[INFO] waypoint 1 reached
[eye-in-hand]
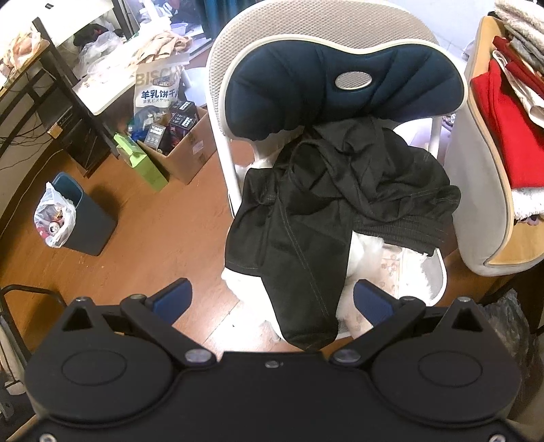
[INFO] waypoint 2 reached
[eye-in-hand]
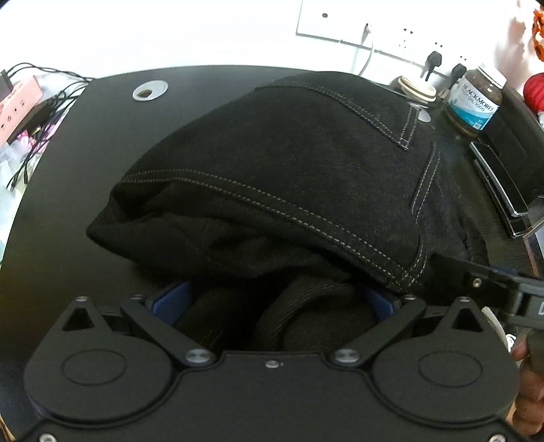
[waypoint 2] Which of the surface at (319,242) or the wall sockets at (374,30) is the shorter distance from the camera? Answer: surface at (319,242)
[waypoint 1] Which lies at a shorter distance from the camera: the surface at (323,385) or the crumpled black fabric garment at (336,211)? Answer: surface at (323,385)
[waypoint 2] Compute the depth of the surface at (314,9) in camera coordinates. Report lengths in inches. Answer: 13.4
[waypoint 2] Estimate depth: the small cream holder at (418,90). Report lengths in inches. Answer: 16.1
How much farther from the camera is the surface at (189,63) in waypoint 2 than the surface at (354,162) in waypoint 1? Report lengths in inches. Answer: 2.4
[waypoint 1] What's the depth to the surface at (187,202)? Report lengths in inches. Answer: 38.3
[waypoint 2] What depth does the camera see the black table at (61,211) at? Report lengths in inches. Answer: 8.7
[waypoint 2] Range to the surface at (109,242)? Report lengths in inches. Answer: 5.5
